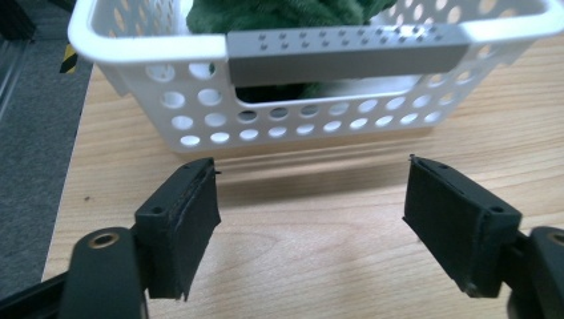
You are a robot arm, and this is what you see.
(1) Okay, and how long is the grey handle at pixel (311,55)? [centimeters] Round it.
Solution: Somewhere around 8 cm.
(2) 3 cm wide hole, the grey handle at pixel (311,55) pass or not
True or false?
Solution: true
(3) Depth estimate for the grey handle at pixel (311,55), please. [centimeters] Round it.
Solution: I'd say 9 cm.
(4) How far away from the viewer does the white perforated basket at pixel (349,110) sit? [centimeters] Round it.
Solution: Close to 14 cm.
(5) What's the distance to the dark green plush cloth at pixel (216,16) from the camera position? [centimeters] Round it.
Solution: The camera is 16 cm from the dark green plush cloth at pixel (216,16).
